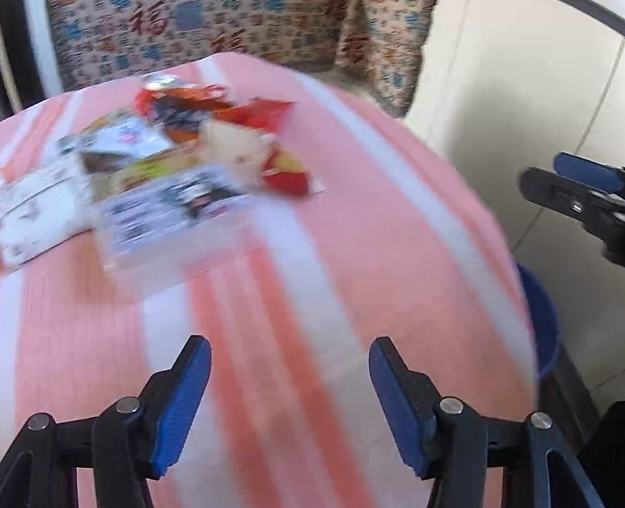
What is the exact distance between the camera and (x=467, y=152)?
75.9 cm

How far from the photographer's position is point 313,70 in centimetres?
103.2

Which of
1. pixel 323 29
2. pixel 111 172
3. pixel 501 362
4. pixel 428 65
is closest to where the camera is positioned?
pixel 501 362

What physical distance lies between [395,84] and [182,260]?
952 millimetres

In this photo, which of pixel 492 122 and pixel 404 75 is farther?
pixel 404 75

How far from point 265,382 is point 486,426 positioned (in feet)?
0.344

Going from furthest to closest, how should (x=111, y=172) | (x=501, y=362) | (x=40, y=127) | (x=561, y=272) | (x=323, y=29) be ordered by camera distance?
(x=323, y=29)
(x=561, y=272)
(x=40, y=127)
(x=111, y=172)
(x=501, y=362)

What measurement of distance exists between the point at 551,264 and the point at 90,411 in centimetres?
81.0

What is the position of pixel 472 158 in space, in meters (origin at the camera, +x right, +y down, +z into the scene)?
(0.423, -0.248, 0.748)

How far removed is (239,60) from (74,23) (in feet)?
2.287

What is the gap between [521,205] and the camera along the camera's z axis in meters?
0.642

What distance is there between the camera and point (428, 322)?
0.175 m

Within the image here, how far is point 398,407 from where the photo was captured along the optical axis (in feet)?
0.267

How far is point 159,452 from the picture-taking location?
0.193 ft

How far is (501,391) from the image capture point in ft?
0.496

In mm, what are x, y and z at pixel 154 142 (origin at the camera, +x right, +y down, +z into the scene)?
(-126, -91, 228)

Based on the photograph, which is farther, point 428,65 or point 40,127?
point 428,65

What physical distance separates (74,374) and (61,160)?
0.489 feet

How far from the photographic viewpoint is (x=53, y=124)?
0.906 feet

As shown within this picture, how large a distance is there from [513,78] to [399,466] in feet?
2.506

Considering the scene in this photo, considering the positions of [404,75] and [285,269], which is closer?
[285,269]

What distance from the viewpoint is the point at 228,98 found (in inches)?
12.36

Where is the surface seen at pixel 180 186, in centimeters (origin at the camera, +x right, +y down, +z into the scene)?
(-7.8, -4.0, 17.6)
